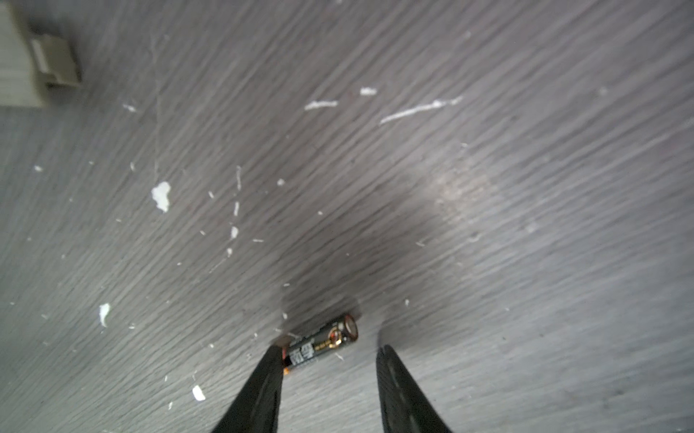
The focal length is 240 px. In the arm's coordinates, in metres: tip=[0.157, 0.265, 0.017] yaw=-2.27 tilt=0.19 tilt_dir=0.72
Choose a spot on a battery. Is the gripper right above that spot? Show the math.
Battery: at (322, 342)
Where the gripper would land: (330, 350)
Gap right in the image ≈ -0.003 m
Gap up in the image ≈ 0.002 m
Image right, in the arm's axes = (cos(yaw), sin(yaw)) = (cos(-2.27), sin(-2.27)) = (-0.644, -0.765)
Image up, in the arm's axes = (-sin(yaw), cos(yaw)) = (0.765, -0.644)
Move = gap right × image right + gap up × image up = -0.003 × (-0.644, -0.765) + 0.002 × (0.765, -0.644) = (0.003, 0.001) m
Goal = tip + move = (0.157, 0.265) + (0.003, 0.001) = (0.160, 0.266) m
Length of the move = √(0.003² + 0.001²) = 0.003 m
Lined up (within 0.02 m)? 0.003 < 0.02, so yes
